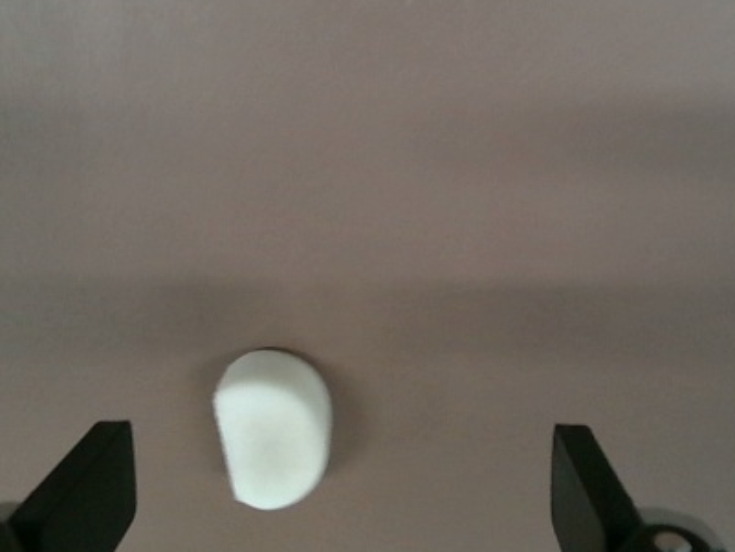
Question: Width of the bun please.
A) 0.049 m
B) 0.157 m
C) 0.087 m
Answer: A) 0.049 m

